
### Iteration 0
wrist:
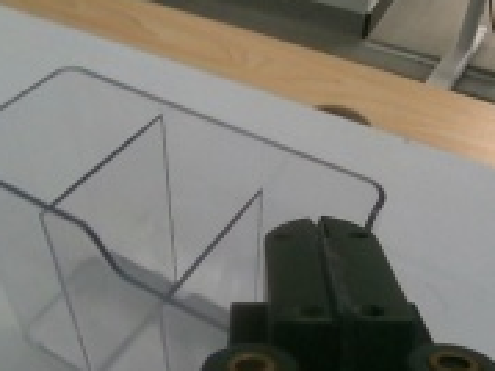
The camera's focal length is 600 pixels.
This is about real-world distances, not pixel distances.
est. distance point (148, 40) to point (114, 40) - 2.6 cm
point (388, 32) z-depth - 176.3 cm
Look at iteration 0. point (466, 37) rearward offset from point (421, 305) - 132.9 cm

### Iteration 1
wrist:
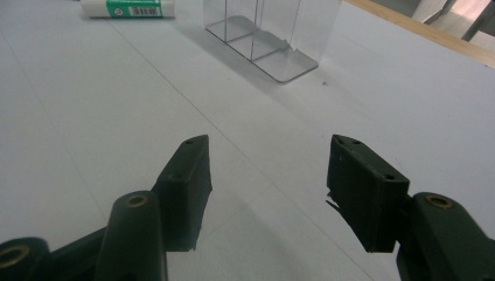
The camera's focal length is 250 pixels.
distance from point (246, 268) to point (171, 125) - 11.3 cm
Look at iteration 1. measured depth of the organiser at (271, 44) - 21.8 cm
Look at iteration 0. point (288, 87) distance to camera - 44.1 cm
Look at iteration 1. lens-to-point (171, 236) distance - 7.4 cm
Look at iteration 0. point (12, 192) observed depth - 18.0 cm
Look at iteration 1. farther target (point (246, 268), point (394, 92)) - Point (394, 92)
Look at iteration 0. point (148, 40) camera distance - 48.8 cm
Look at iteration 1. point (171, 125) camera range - 19.2 cm
